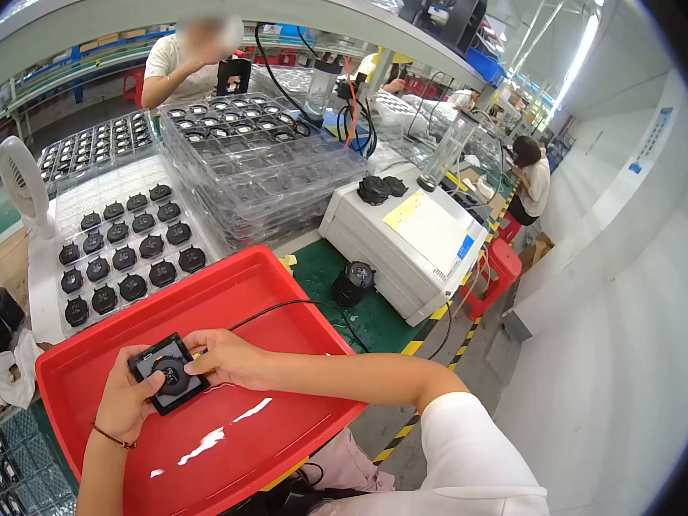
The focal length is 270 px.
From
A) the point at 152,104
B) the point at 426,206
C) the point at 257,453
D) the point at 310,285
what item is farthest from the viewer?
the point at 152,104

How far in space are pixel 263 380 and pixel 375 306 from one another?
0.29 meters

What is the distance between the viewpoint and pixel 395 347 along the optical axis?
477mm

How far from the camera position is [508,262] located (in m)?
1.44

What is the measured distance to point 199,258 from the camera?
15.56 inches

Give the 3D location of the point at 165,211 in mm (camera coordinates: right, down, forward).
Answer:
(-346, -95, 428)

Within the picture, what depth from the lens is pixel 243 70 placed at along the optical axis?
660 mm

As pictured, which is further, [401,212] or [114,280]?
[401,212]

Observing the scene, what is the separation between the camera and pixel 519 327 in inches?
67.14

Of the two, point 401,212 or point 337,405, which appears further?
point 401,212

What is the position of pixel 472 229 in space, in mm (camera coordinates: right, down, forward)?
(306, -69, 573)

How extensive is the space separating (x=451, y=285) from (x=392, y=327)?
0.14 m

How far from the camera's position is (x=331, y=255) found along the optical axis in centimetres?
53.6

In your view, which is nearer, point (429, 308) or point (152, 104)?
point (429, 308)

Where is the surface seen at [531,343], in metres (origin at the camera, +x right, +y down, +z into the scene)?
(1.596, 0.689, 1.724)

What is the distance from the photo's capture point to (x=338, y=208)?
483 mm

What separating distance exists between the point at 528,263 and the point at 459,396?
243.2cm

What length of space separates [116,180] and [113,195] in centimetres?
5.9

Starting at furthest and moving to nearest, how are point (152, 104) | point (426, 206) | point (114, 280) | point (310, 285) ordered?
1. point (152, 104)
2. point (426, 206)
3. point (310, 285)
4. point (114, 280)

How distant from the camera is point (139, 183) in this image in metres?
0.45

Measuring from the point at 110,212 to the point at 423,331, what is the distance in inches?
27.37

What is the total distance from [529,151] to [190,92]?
231.6 cm

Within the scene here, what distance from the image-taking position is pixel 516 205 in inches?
76.26
